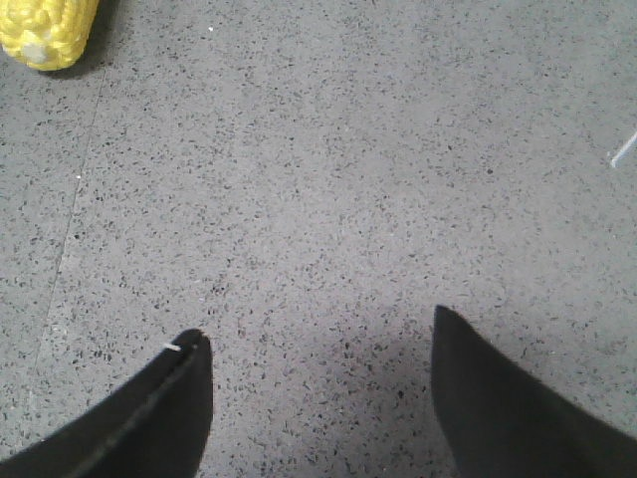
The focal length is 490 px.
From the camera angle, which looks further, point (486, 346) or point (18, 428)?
point (18, 428)

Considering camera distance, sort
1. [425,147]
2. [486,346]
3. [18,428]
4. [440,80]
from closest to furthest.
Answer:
[486,346], [18,428], [425,147], [440,80]

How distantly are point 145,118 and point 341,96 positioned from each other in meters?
0.122

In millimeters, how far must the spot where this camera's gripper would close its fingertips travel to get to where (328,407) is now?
125

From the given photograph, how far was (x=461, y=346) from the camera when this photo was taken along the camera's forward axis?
0.324 ft

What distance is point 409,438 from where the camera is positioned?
0.738ft

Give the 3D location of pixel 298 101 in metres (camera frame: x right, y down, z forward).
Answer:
(-0.011, -0.080, 0.309)

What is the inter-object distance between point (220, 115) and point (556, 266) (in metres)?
0.211

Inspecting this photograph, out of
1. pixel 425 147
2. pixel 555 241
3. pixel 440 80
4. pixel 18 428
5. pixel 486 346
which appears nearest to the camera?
pixel 486 346

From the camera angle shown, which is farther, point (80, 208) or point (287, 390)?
point (80, 208)

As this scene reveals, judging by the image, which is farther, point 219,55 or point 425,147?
point 219,55

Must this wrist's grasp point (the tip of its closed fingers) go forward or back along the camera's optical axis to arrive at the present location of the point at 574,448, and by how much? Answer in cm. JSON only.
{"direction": "back", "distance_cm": 5.1}

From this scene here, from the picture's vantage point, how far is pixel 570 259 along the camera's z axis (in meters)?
0.265

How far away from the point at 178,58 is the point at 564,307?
27.4 centimetres

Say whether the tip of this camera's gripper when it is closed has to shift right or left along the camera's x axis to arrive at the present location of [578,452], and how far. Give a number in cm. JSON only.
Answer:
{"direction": "right", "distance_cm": 3.1}

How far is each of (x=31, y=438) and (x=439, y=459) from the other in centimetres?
18.4

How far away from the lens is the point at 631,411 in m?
0.232

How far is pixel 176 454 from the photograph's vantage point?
9.1 centimetres

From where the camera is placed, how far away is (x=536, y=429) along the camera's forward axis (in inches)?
2.79

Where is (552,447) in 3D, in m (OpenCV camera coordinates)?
(0.032, 0.029, 0.066)

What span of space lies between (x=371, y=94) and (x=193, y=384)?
24.9 cm

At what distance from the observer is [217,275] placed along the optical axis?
0.257 meters

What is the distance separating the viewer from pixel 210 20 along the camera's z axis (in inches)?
13.30

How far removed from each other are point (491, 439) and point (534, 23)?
13.14 inches

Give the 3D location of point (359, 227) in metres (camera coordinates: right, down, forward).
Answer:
(0.025, 0.000, 0.271)

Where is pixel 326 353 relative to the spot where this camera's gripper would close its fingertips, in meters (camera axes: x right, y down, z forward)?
(0.003, 0.030, 0.124)

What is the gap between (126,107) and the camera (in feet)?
1.001
